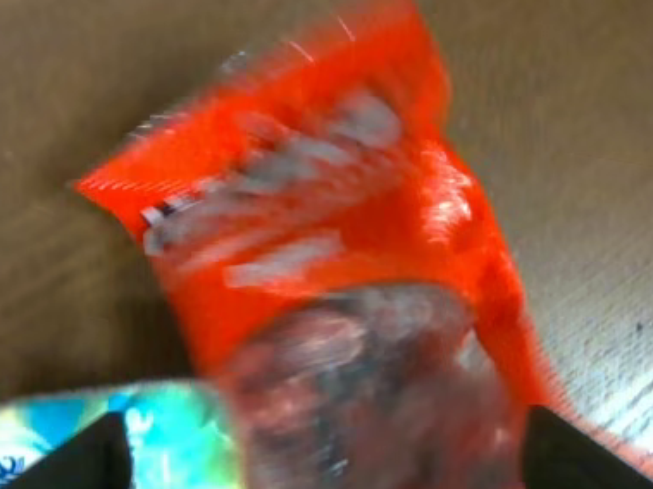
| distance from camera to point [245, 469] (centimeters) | 16.7 |
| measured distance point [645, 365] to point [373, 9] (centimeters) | 18.0 |
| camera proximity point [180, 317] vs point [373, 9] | point [180, 317] |
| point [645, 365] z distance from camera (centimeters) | 22.1 |
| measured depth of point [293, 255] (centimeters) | 18.0 |
